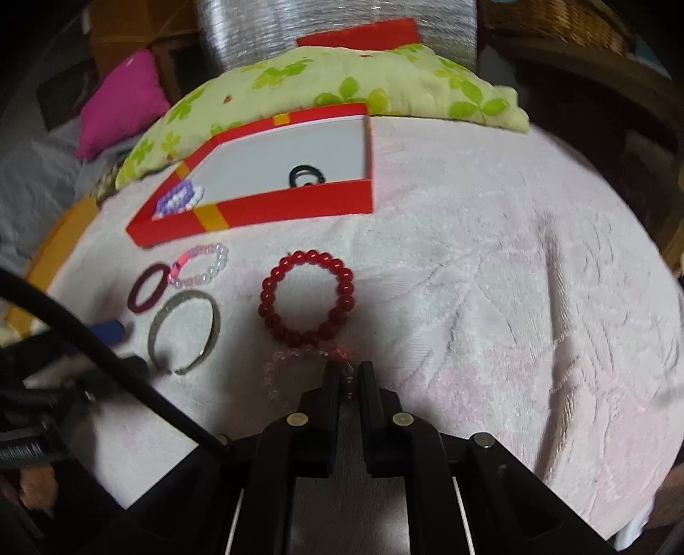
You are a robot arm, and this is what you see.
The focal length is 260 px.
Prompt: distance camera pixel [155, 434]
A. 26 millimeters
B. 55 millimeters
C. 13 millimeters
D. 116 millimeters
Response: D

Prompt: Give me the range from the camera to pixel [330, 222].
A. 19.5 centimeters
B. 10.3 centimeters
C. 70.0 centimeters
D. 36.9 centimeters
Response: A

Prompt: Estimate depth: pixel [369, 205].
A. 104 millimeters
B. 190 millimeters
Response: B

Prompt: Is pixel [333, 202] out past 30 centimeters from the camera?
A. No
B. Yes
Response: A

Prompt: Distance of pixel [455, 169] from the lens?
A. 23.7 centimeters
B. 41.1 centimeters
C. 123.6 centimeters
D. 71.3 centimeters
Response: A

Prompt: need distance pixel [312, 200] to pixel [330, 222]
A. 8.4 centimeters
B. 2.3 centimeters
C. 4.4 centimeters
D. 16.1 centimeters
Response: B

